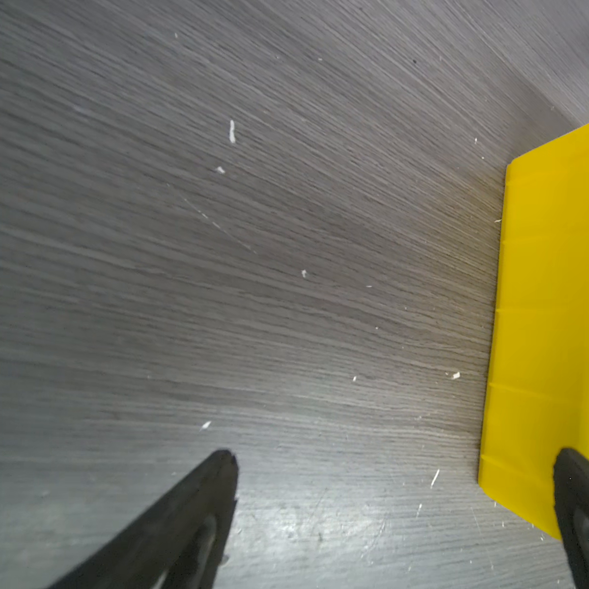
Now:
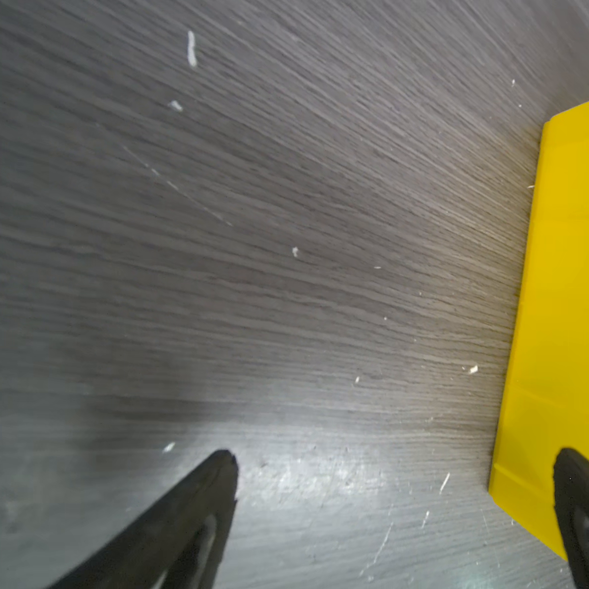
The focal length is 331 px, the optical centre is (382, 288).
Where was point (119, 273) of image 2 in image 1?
[176, 288]
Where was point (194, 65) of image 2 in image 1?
[233, 142]
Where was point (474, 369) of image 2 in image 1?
[456, 375]
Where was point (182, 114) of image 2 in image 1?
[224, 175]
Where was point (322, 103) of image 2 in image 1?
[324, 163]
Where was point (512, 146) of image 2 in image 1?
[478, 189]
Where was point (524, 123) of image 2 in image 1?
[487, 170]
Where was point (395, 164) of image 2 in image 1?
[381, 206]
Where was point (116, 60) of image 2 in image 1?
[181, 141]
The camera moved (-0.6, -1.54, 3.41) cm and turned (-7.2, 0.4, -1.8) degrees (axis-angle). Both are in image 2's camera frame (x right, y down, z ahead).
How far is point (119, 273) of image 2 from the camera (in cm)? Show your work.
Match in image 1: (176, 288)
Lens distortion: small
Without the rotation = (176, 288) rotated by (7.2, -0.4, 1.8) degrees = (172, 239)
Parallax in x = 172 − 119 = 53 px
Pixels from centre = 172 − 382 = -210 px
Depth = (focal length × move right − pixels from centre × move ahead) / parallax = (331 × (-0.6) − (-210) × 3.41) / 53 = (-198.6 − (-716.1)) / 53 = 517.5 / 53 = 9.8 cm
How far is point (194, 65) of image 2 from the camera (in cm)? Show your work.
Match in image 1: (233, 142)
Lens distortion: small, but non-square pixels can throw off triangulation
Depth ≈ 10.6 cm
